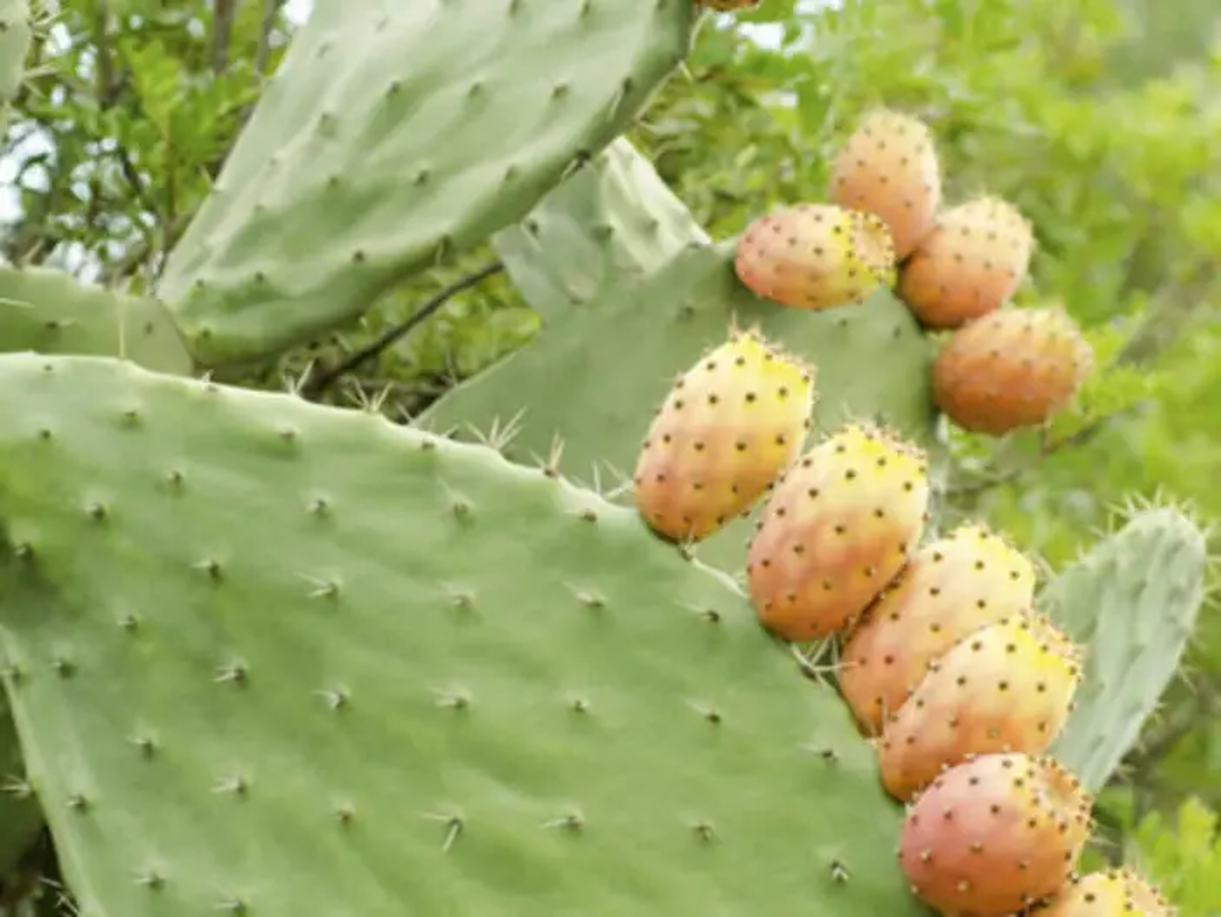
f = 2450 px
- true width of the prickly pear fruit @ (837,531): 0.046 m
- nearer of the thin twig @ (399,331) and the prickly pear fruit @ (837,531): The prickly pear fruit
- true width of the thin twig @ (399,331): 0.006 m
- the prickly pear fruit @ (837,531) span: 0.070 m
